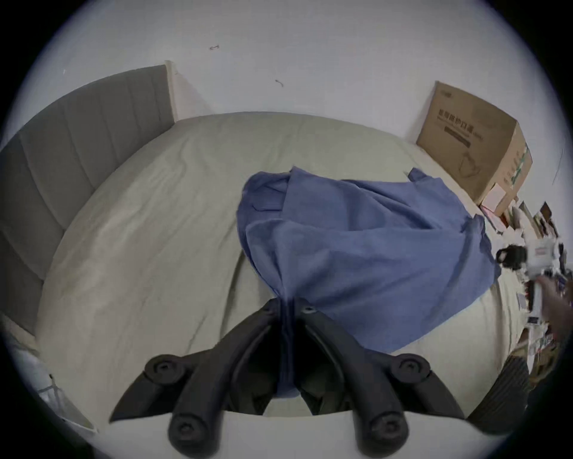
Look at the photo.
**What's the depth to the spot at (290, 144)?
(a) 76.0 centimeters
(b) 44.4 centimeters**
(b) 44.4 centimeters

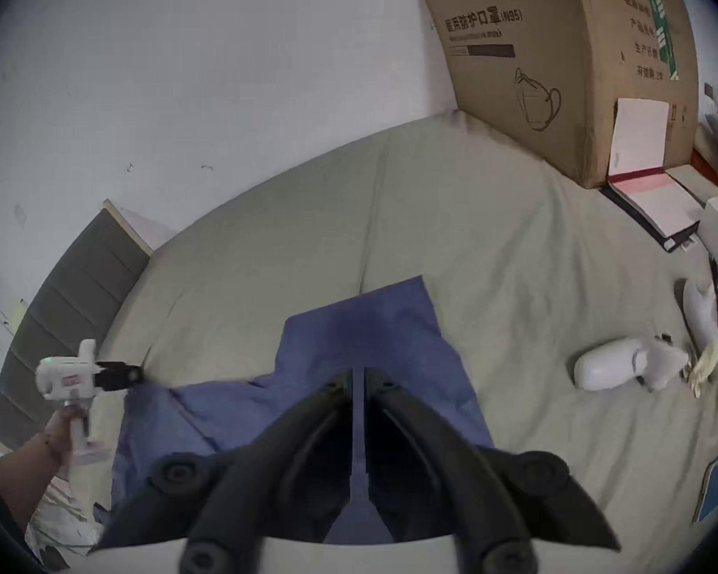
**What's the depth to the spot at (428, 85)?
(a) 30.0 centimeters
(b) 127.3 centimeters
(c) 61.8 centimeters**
(c) 61.8 centimeters

